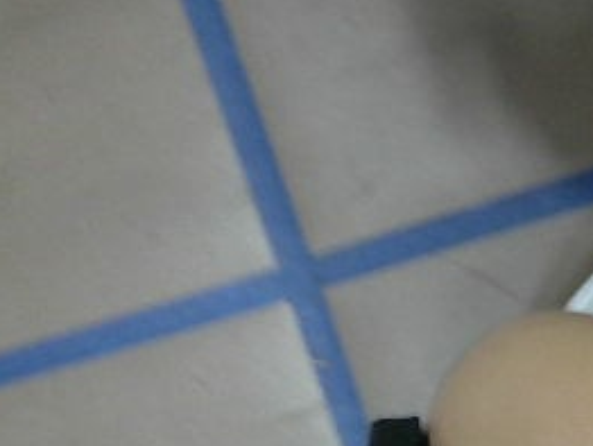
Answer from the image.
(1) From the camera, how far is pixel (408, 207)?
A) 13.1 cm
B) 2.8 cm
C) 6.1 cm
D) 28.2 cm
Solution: D
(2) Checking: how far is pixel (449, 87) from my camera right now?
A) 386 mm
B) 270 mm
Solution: B
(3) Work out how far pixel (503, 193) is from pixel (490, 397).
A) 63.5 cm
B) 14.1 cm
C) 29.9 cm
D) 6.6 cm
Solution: B
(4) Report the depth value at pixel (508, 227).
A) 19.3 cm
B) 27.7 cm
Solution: B
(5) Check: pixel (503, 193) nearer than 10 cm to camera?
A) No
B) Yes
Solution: A
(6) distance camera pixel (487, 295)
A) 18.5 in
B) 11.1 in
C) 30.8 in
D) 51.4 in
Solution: B
